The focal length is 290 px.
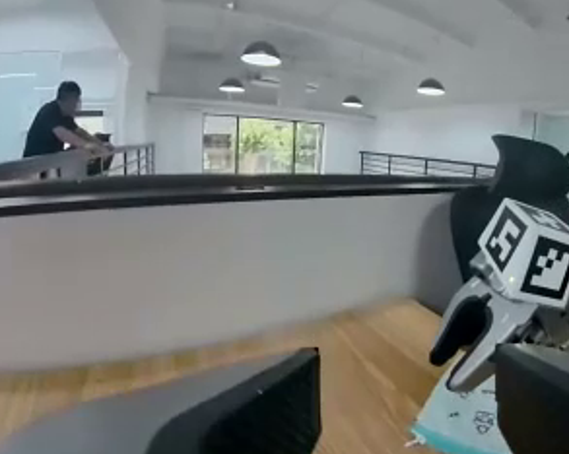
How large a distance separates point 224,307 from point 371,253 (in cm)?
30.1

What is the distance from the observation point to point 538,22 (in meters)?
2.95

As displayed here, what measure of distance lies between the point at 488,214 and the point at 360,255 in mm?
313

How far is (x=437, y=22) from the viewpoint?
4069 mm

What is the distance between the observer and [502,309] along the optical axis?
8.22 inches

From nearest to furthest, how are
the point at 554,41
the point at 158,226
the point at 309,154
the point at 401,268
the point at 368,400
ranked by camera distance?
the point at 368,400 → the point at 158,226 → the point at 401,268 → the point at 554,41 → the point at 309,154

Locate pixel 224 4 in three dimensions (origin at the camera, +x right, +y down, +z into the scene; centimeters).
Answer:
(-129.6, -360.9, 445.2)

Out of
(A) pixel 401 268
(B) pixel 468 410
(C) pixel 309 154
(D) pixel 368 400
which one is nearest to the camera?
(B) pixel 468 410

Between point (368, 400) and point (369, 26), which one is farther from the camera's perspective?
point (369, 26)

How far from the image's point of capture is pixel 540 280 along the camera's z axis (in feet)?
0.55

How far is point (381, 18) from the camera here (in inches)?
173.63

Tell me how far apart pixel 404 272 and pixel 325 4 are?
17.557 ft

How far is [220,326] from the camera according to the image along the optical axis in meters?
0.53

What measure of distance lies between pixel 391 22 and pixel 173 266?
5.84 meters

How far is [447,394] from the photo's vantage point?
30.9 cm

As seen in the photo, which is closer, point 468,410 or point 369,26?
point 468,410

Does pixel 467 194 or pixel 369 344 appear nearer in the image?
pixel 369 344

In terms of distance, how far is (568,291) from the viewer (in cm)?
16.1

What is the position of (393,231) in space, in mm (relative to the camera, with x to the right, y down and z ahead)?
(228, 12, 600)

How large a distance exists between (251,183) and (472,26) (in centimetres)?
601.3

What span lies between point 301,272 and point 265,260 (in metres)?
0.07

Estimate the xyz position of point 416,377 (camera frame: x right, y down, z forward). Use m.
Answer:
(0.179, 0.232, 0.382)

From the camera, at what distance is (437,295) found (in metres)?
0.68
